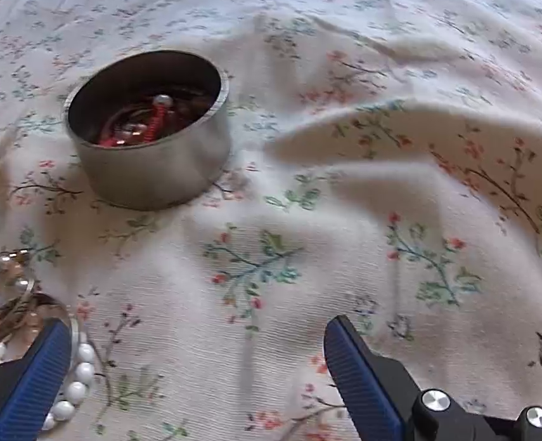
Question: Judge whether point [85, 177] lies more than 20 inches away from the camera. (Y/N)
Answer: N

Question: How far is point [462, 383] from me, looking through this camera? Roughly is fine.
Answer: 5 inches

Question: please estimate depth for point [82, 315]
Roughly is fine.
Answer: 7 inches

